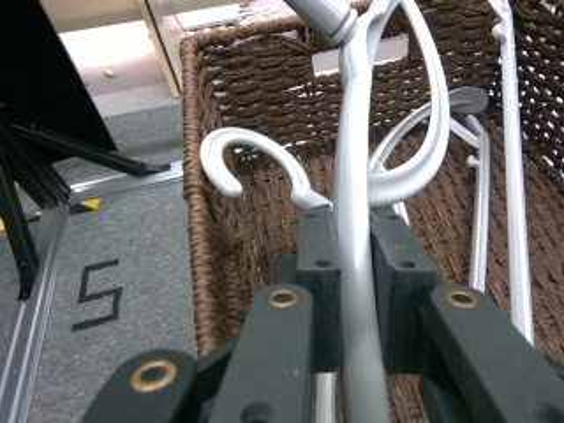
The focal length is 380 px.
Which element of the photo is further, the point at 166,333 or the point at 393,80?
the point at 166,333

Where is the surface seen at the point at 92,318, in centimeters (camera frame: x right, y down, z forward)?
(-49.1, 27.9, 104.3)

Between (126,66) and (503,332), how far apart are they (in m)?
2.247

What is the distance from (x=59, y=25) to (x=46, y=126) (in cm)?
52.9

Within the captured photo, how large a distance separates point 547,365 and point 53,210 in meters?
1.487

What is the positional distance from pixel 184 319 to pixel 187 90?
859 millimetres

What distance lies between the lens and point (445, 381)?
64 millimetres

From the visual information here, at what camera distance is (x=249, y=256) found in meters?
0.231

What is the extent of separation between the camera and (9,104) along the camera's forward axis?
1.133 meters

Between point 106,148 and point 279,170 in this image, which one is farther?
point 106,148

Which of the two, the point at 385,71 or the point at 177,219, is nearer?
the point at 385,71

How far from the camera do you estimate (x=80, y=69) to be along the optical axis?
2043 millimetres

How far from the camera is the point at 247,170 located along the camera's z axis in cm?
34.1

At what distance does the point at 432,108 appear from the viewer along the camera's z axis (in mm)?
167

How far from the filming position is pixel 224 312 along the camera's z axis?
155mm

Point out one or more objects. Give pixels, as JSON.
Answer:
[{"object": "grey plastic hanger", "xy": [358, 265]}]

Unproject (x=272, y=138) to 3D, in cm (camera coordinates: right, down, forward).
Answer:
(-0.7, -6.4, 33.6)

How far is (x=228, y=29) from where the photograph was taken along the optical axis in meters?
0.272
